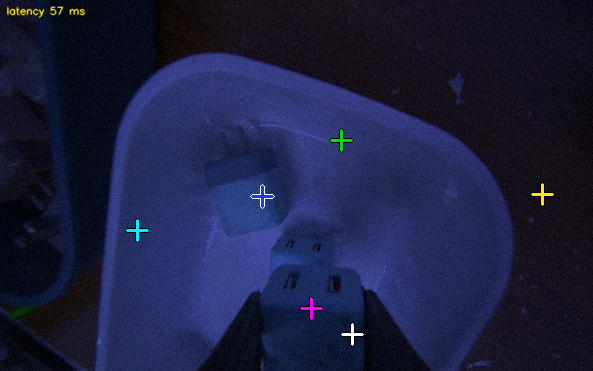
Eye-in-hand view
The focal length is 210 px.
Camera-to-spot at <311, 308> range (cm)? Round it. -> 7
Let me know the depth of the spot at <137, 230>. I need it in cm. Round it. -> 11
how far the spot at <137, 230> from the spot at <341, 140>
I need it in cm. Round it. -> 13
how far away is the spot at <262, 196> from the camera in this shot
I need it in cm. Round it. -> 13
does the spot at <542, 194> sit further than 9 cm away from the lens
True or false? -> True.
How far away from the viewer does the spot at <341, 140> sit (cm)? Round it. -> 14
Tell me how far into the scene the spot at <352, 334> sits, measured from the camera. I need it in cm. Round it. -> 7
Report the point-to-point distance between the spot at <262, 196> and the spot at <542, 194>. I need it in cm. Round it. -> 17
